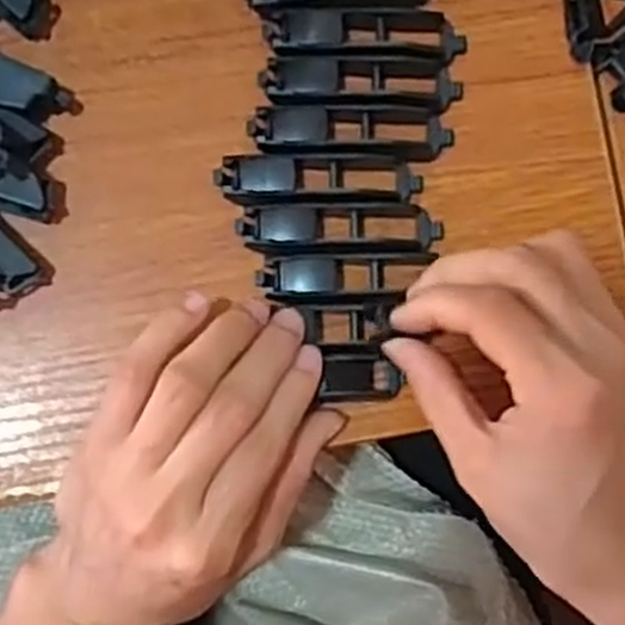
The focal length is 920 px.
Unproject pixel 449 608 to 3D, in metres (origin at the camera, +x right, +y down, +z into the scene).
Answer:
(0.066, 0.144, 0.445)

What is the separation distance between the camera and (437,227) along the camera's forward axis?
0.357 meters

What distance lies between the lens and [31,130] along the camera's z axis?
333 millimetres

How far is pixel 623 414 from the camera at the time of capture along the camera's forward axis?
0.276 meters

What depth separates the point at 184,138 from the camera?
1.154 feet

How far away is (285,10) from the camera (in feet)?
1.145

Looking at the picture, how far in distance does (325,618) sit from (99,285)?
24.8 cm

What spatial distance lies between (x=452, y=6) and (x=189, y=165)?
0.122m

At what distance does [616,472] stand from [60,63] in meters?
0.246

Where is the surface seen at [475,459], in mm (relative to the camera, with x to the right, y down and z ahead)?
(53, 48, 298)

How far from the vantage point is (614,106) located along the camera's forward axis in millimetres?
377

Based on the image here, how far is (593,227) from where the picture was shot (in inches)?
14.51

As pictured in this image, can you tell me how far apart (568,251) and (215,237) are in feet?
0.420

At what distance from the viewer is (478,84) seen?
37.0 cm

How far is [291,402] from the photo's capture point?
1.028 ft

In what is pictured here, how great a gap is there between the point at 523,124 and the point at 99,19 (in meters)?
0.169

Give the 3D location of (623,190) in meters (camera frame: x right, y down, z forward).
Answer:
(0.124, -0.048, 0.373)
